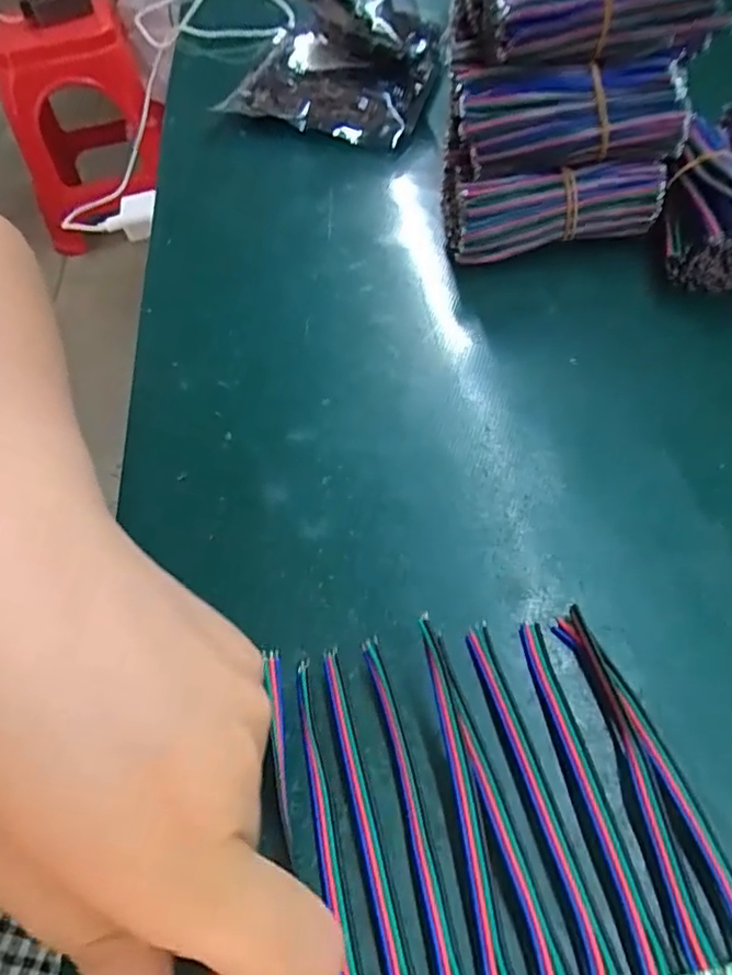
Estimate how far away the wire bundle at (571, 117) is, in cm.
31.5
